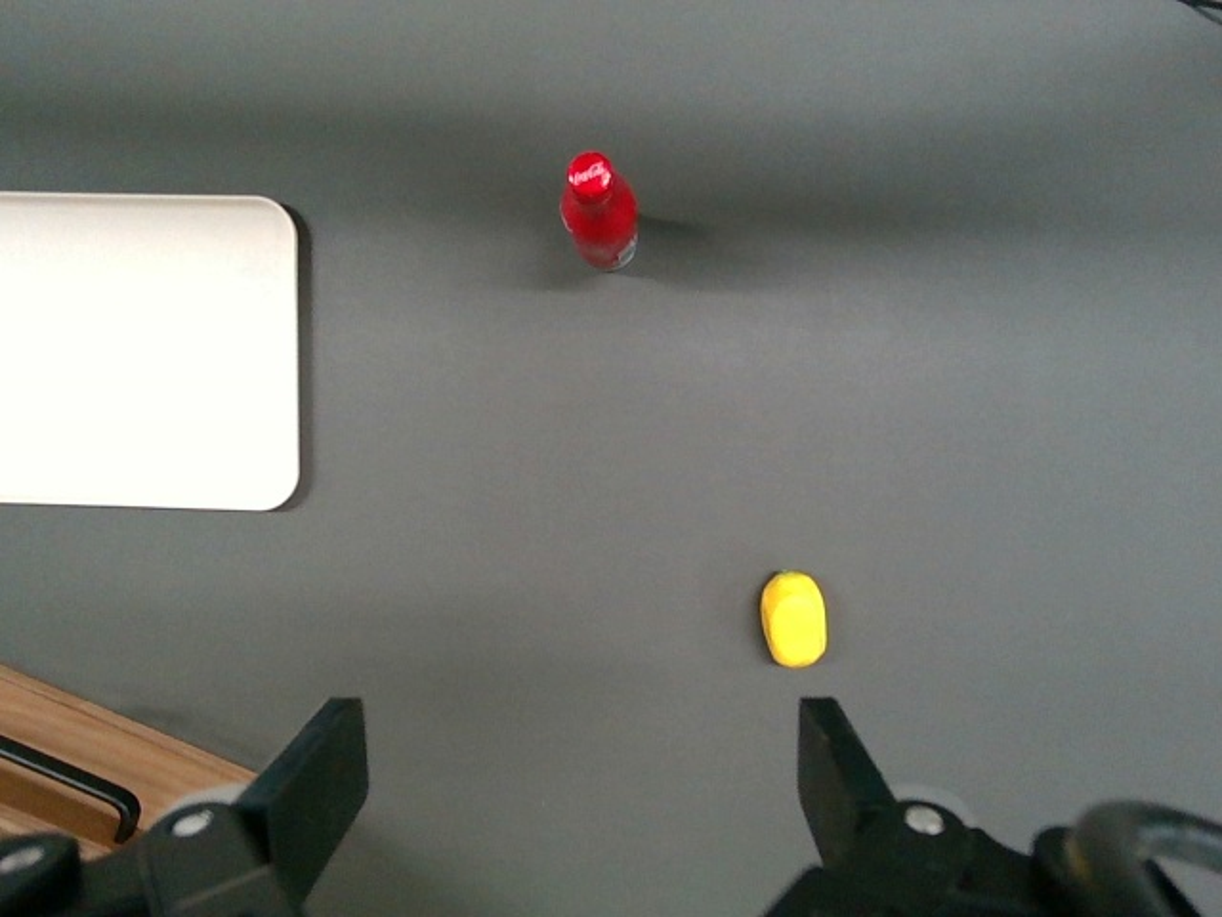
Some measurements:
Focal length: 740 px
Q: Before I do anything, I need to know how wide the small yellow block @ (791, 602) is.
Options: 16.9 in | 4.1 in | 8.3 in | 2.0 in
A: 2.0 in
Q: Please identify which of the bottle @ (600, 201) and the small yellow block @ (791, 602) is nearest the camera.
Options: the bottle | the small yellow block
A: the bottle
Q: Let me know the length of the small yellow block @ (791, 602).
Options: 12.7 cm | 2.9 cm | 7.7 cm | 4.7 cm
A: 7.7 cm
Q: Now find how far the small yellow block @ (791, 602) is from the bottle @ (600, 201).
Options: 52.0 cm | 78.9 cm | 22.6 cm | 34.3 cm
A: 34.3 cm
